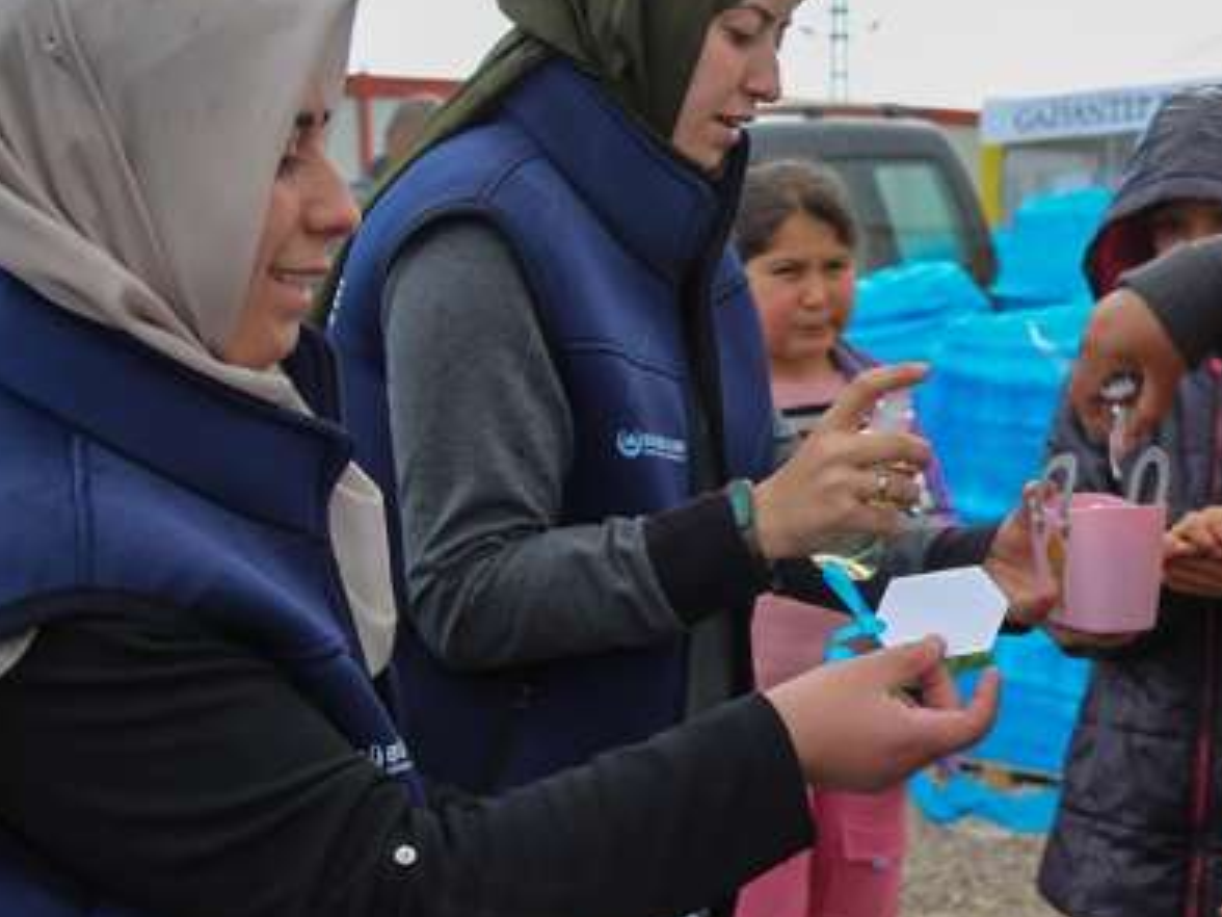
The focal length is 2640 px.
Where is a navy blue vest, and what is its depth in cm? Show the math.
Pixel: (612, 366)
Endpoints: (550, 771), (587, 79)
Span in the image = √((587 - 550)² + (771 - 79)²) = 693 px
Real span ≈ 49.1 cm
Distance = focal length × real span / span in the image = 2640 × 49.1 / 693 = 187.0 cm
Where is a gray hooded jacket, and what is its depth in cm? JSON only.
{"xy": [1201, 656], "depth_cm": 241.1}
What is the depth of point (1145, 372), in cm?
185.7
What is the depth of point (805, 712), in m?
1.454
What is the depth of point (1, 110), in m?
1.316
